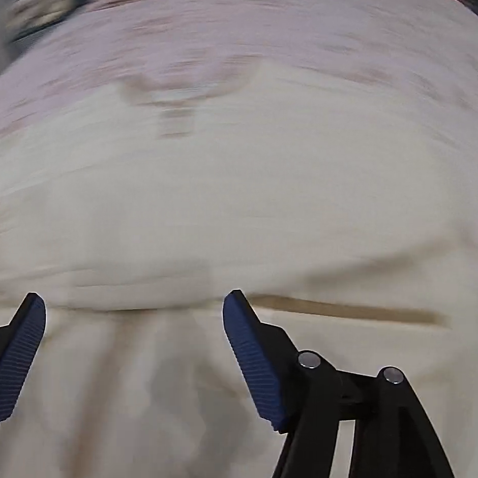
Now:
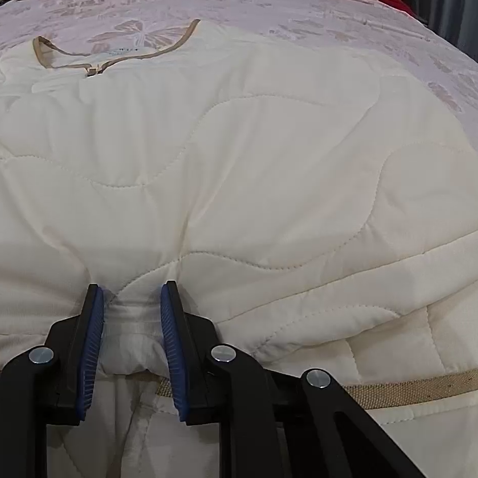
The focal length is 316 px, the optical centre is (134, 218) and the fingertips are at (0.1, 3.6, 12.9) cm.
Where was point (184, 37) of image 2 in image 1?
[250, 77]
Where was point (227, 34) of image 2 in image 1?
[281, 74]
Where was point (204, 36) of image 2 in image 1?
[264, 76]
